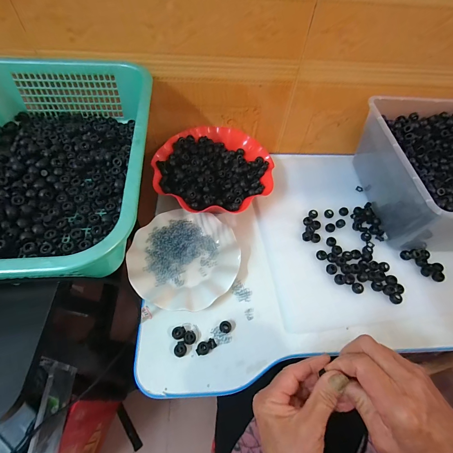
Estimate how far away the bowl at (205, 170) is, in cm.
52.0
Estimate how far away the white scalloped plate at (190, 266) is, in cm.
44.3
